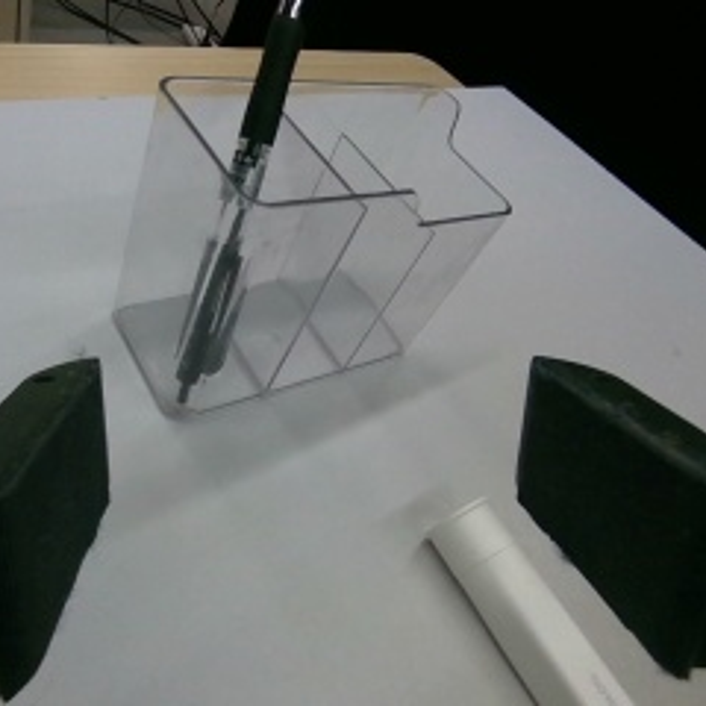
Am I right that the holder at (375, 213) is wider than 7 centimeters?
Yes
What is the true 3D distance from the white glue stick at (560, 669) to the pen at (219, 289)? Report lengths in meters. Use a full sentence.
The segment joining the white glue stick at (560, 669) and the pen at (219, 289) has a length of 0.157 meters.
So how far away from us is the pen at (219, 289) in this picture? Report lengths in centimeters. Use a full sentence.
From the lens, the pen at (219, 289) is about 18.8 centimeters away.
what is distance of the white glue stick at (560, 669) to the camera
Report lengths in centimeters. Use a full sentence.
Seen from the camera, the white glue stick at (560, 669) lies at a depth of 19.7 centimeters.
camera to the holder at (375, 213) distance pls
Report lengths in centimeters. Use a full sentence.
The holder at (375, 213) appears at a camera distance of 19.3 centimeters.
